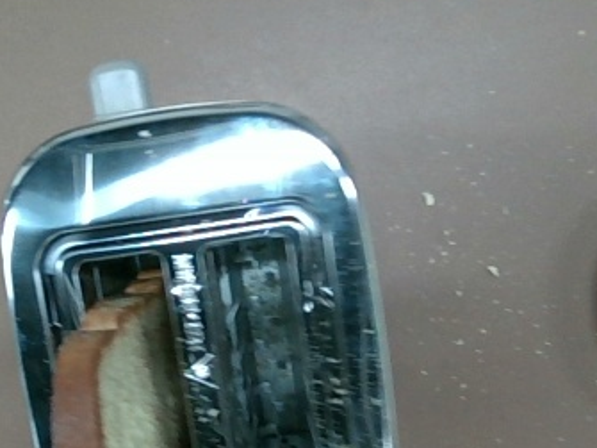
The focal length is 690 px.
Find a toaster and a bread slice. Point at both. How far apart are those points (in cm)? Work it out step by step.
Toaster: pixel (225, 197), depth: about 27.5 cm
Bread slice: pixel (118, 398), depth: about 25.9 cm
Gap in the image plane: about 8.7 cm
Depth gap = 27.5 - 25.9 = 1.6 cm
Straight-line distance = sqrt(gap in the image plane^2 + depth gap^2) = sqrt(8.7^2 + 1.6^2) = 8.8 cm
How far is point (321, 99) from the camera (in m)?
0.447
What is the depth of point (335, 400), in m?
0.289
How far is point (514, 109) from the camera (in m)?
0.450
